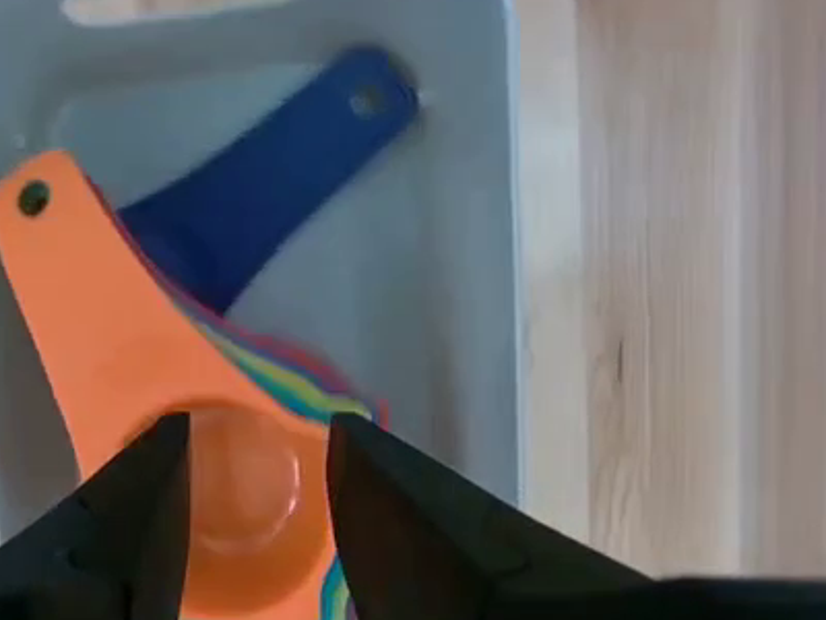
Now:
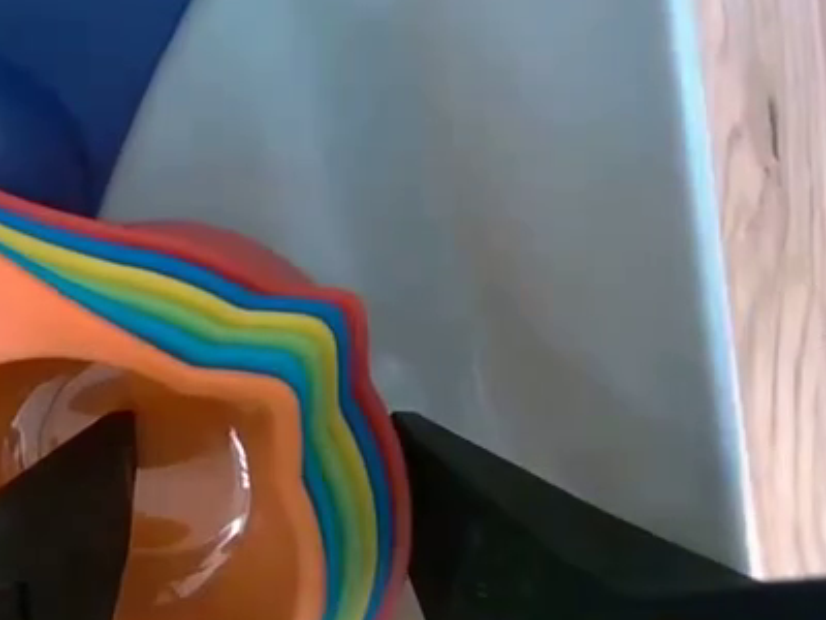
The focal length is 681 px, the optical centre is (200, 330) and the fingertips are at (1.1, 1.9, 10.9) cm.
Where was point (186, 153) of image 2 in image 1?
[286, 298]
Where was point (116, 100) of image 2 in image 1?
[255, 259]
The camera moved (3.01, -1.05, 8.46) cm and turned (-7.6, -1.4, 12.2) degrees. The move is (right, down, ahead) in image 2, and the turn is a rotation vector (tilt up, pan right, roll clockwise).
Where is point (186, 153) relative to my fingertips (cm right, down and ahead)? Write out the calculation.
Match in image 1: (286, 298)
Lens distortion: small
Without the rotation = (286, 298) rotated by (7.6, 1.4, -12.2) degrees = (286, 187)
Shift in x = 286 - 186 = 100 px
Pixels from centre = 286 - 200 = 86 px
Depth = (focal length * move right - pixels from centre * move ahead) / shift = (681 * 3.01 - 86 * 8.46) / 100 = (2049.81 - 727.56) / 100 = 1322.25 / 100 = 13.2 cm
Right of the camera = (x - centre x) * depth / focal length = (186 - 200) * 13.2 / 681 = -0.3 cm
Down from the camera = (y - centre y) * depth / focal length = (153 - 330) * 13.2 / 681 = -3.4 cm
From the fingertips = (right, down, depth) - fingertips = (-0.3, -3.4, 13.2) - (1.1, 1.9, 10.9) = (-1.4, -5.3, 2.3) cm
Would closing now pinch that exact spot? no
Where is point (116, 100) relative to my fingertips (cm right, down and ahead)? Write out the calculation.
Match in image 1: (255, 259)
Lens distortion: small
Without the rotation = (255, 259) rotated by (7.6, 1.4, -12.2) degrees = (247, 154)
Shift in x = 247 - 116 = 131 px
Pixels from centre = 247 - 200 = 47 px
Depth = (focal length * move right - pixels from centre * move ahead) / shift = (681 * 3.01 - 47 * 8.46) / 131 = (2049.81 - 397.62) / 131 = 1652.19 / 131 = 12.6 cm
Right of the camera = (x - centre x) * depth / focal length = (116 - 200) * 12.6 / 681 = -1.6 cm
Down from the camera = (y - centre y) * depth / focal length = (100 - 330) * 12.6 / 681 = -4.3 cm
From the fingertips = (right, down, depth) - fingertips = (-1.6, -4.3, 12.6) - (1.1, 1.9, 10.9) = (-2.7, -6.2, 1.7) cm
Would closing now pinch that exact spot? no
